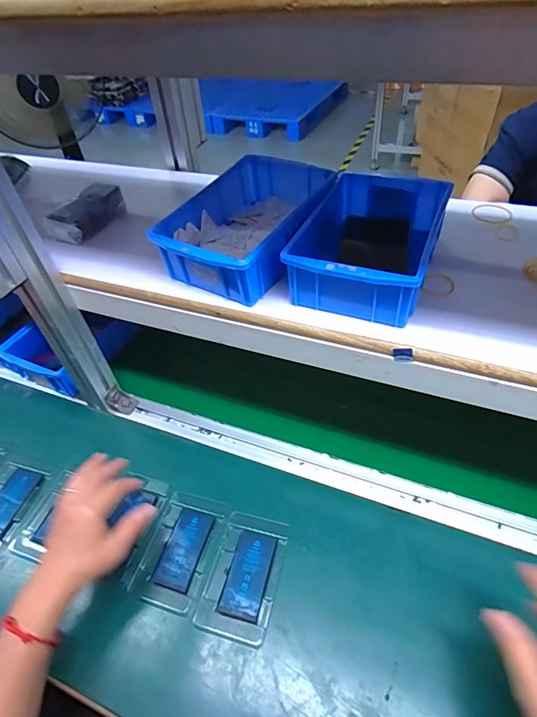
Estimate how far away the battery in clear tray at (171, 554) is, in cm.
51.4
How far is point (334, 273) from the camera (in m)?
0.439
